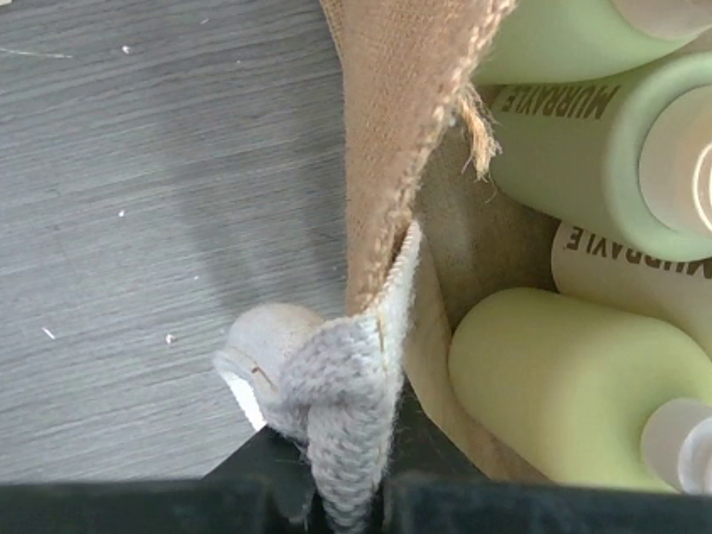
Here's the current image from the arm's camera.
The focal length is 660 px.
**Question:** Which is farther from the spot the photo was taken from, the surface at (x=340, y=244) or the whitish strap near (x=347, y=392)? Answer in JSON.
**Answer:** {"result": "surface at (x=340, y=244)"}

**Question:** Next, the distance between the surface at (x=281, y=212) and the whitish strap near (x=347, y=392). Report lengths in centimeters. Answer in JSON.
**Answer:** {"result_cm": 25.3}

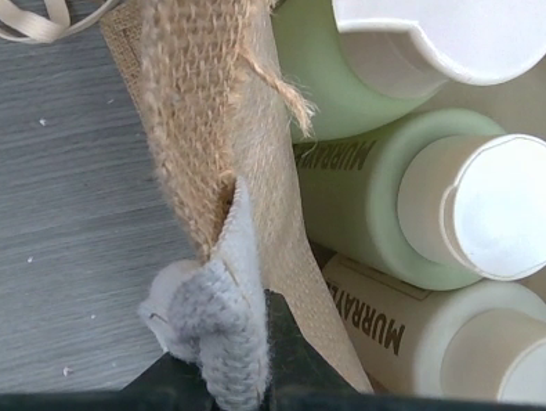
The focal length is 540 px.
**Question:** Which is farther from the spot the photo was taken from, the whitish strap near (x=234, y=335) or the surface at (x=36, y=90)? Answer in JSON.
**Answer:** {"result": "surface at (x=36, y=90)"}

**Question:** Next, the distance between the whitish strap near (x=234, y=335) and the surface at (x=445, y=67). Report lengths in centimeters. Answer in JSON.
**Answer:** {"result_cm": 9.1}

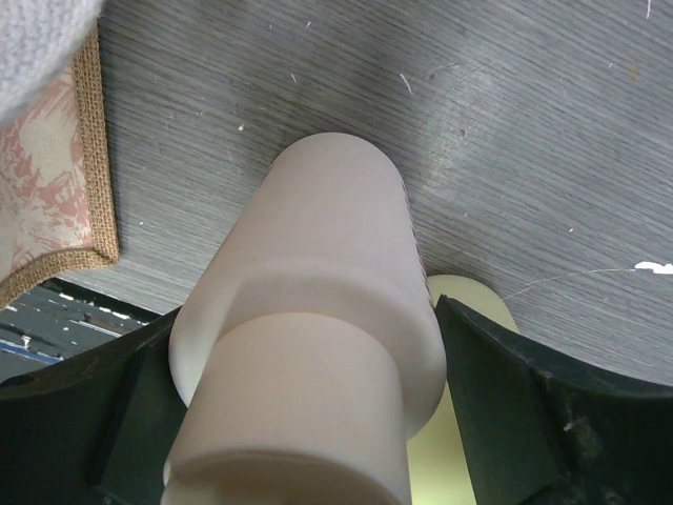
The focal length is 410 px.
**Question:** Which is farther from the spot the photo was taken from, the surface at (x=626, y=112) or the surface at (x=305, y=250)? Answer in JSON.
**Answer:** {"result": "surface at (x=626, y=112)"}

**Question:** Next, the distance between the wide cream cap near (x=317, y=348) and the surface at (x=626, y=112). Report lengths in centimeters. Answer in JSON.
**Answer:** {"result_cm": 18.2}

